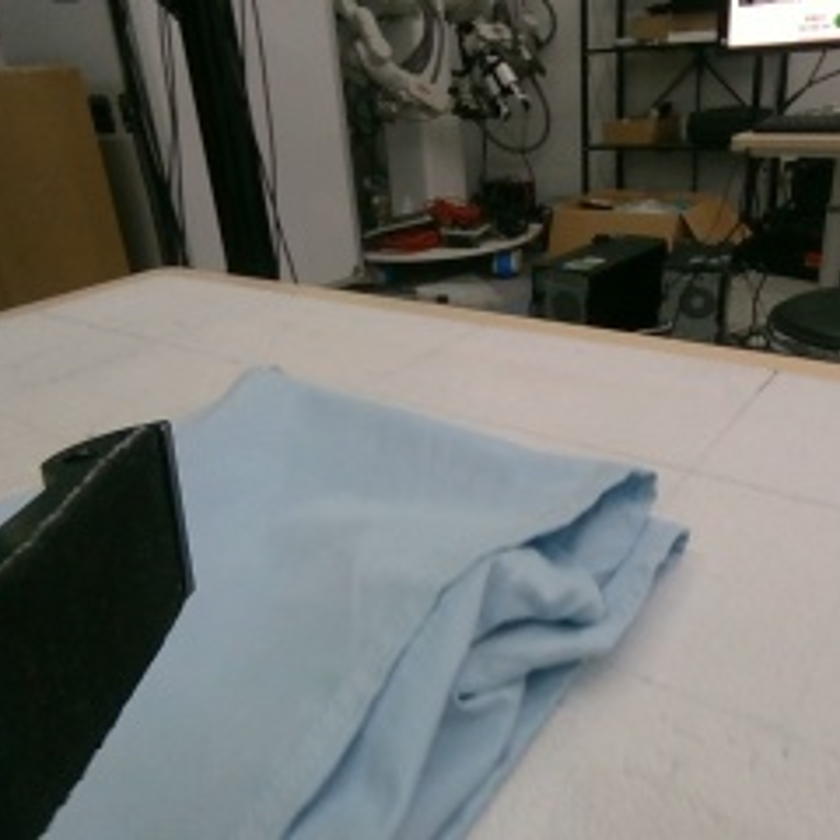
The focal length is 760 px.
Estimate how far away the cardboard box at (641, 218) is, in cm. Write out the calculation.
Actual size ≈ 66.8 cm
Edges: (552, 224), (734, 212)
Apparent size = √((734 − 552)² + (224 − 212)²) = 182 px
Depth = focal length × actual size / apparent size = 760 × 66.8 / 182 = 278.9 cm
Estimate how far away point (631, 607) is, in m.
0.242
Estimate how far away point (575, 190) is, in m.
3.451
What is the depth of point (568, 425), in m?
0.388
